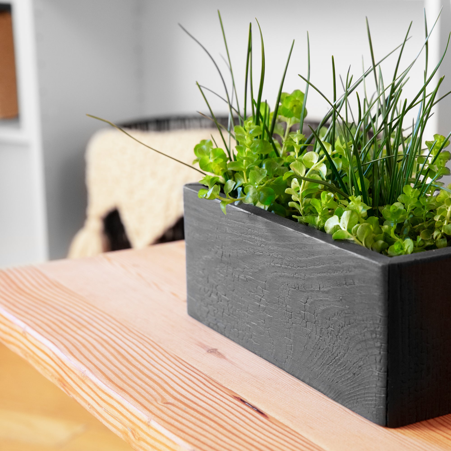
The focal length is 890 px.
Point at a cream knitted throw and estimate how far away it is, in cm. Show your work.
Pixel: (136, 185)
Endpoints: (70, 257), (201, 128)
Span in pixels = √((201 − 70)² + (257 − 128)²) = 184 px
True span ≈ 39.3 cm
Distance = focal length × true span / span in pixels = 890 × 39.3 / 184 = 190.1 cm
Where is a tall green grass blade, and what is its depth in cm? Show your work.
Pixel: (229, 61)
Endpoints: (217, 9), (240, 116)
Span in pixels = √((240 − 217)² + (116 − 9)²) = 109 px
True span ≈ 11.8 cm
Distance = focal length × true span / span in pixels = 890 × 11.8 / 109 = 96.3 cm
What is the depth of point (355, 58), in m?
1.87
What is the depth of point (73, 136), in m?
2.11
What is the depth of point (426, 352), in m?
0.87
